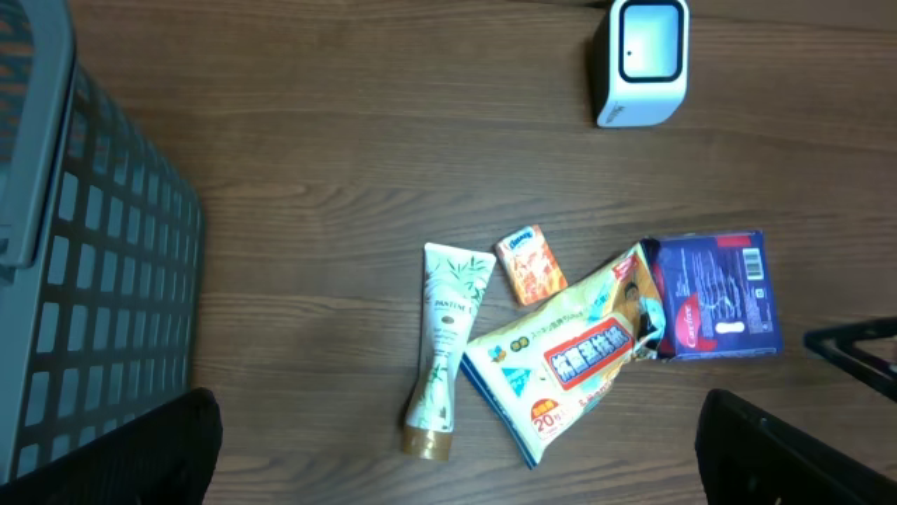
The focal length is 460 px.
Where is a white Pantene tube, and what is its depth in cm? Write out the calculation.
Location: (456, 267)
Edge pixels: (425, 458), (461, 249)
Apparent span = sqrt((461 - 425)**2 + (458 - 249)**2) = 212 px
Physical span ~ 21.0 cm
Depth = focal length * physical span / apparent span = 460 * 21.0 / 212 = 45.6 cm
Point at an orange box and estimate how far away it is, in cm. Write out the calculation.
Location: (524, 253)
Edge pixels: (513, 233), (545, 296)
Apparent span = sqrt((545 - 513)**2 + (296 - 233)**2) = 71 px
Physical span ~ 7.4 cm
Depth = focal length * physical span / apparent span = 460 * 7.4 / 71 = 47.9 cm
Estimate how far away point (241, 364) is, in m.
0.47
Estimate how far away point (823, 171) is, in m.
0.56
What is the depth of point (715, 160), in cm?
55.3
